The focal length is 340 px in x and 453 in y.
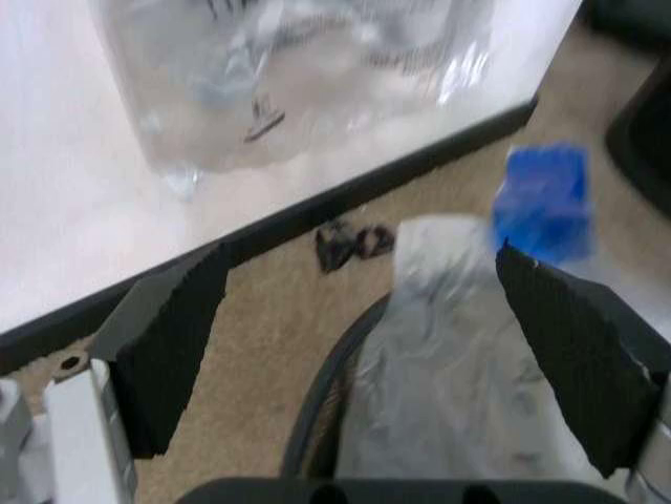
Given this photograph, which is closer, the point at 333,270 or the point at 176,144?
the point at 176,144

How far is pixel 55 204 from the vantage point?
0.295 meters

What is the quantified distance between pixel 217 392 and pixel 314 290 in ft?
0.518

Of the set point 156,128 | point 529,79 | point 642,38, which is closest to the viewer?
point 156,128

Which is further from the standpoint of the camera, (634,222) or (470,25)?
(634,222)

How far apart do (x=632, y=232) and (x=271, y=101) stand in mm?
669

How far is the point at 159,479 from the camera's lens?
0.360 metres

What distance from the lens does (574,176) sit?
0.232 meters

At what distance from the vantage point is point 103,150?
0.945 feet

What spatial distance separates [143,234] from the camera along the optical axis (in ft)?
1.180

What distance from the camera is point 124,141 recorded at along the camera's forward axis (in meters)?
0.292

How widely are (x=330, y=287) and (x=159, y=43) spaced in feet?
1.058

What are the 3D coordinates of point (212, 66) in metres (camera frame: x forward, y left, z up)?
(0.231, 0.083, 0.096)

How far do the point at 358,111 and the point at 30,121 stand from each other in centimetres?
25.9

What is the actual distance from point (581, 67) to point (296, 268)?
80.9cm

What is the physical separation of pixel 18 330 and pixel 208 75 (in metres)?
0.312

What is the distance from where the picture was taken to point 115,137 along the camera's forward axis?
286 millimetres

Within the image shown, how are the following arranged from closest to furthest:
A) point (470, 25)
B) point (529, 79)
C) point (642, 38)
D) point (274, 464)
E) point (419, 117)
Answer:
point (470, 25) < point (274, 464) < point (419, 117) < point (529, 79) < point (642, 38)

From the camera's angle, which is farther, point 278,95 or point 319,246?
point 319,246

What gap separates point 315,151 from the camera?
411 mm

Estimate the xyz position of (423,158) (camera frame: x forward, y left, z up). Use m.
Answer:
(0.540, -0.142, 0.115)

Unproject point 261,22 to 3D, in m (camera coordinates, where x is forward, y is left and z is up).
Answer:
(0.237, 0.051, 0.122)

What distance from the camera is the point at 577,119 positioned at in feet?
2.366
